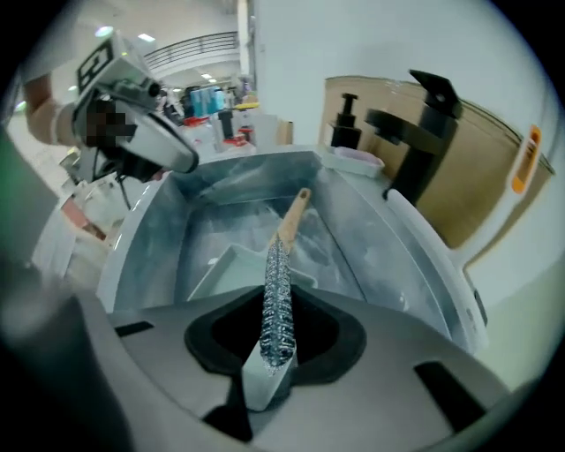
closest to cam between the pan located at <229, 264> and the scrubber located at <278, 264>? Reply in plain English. I'd say the scrubber.
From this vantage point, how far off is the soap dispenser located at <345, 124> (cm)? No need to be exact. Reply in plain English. I'd say 24 centimeters.
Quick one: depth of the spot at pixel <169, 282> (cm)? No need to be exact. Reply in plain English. It's 18 centimeters away.
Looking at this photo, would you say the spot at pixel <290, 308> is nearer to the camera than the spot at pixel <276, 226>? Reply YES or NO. YES.
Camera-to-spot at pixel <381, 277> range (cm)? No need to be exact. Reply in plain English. About 16 centimeters from the camera.
